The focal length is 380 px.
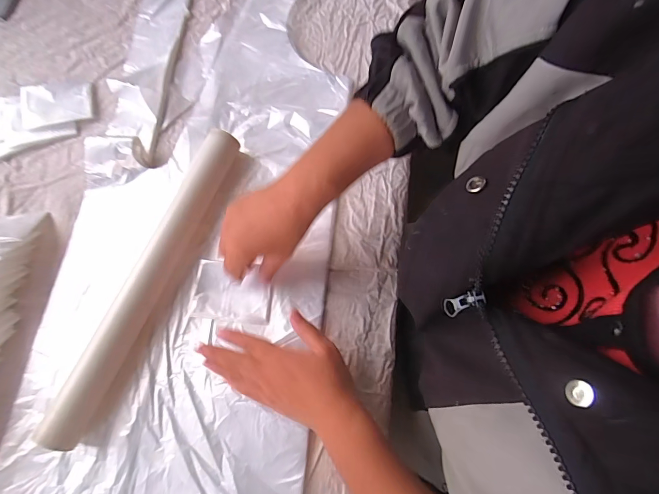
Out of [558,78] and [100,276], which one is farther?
[100,276]

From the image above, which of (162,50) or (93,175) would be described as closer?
(93,175)

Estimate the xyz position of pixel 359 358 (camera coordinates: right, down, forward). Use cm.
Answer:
(3.2, 11.8, 39.9)

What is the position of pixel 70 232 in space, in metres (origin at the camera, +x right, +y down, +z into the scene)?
(-0.312, -0.017, 0.453)

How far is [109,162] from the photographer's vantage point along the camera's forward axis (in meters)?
0.46

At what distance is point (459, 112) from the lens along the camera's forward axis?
0.32m

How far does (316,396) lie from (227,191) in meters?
0.26

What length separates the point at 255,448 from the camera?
0.37 metres

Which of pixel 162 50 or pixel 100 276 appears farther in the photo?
pixel 162 50

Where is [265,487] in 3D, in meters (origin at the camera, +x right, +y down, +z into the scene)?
(-0.061, 0.230, 0.359)

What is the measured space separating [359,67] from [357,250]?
26.1 cm

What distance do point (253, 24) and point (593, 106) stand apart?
1.610ft

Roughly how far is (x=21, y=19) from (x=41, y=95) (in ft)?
0.55

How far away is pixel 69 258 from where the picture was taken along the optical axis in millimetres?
443

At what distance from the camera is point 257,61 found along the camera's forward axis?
50.6 cm

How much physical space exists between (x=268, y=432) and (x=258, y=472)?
37 millimetres

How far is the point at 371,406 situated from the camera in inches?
15.20

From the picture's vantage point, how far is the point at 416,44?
0.30 metres

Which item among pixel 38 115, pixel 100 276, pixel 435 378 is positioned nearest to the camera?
pixel 435 378

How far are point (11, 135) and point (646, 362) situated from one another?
0.67 m

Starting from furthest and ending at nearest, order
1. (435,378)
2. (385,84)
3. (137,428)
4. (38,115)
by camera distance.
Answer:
(38,115), (137,428), (385,84), (435,378)

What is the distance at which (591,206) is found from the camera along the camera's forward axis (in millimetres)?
165

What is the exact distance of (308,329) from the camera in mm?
371
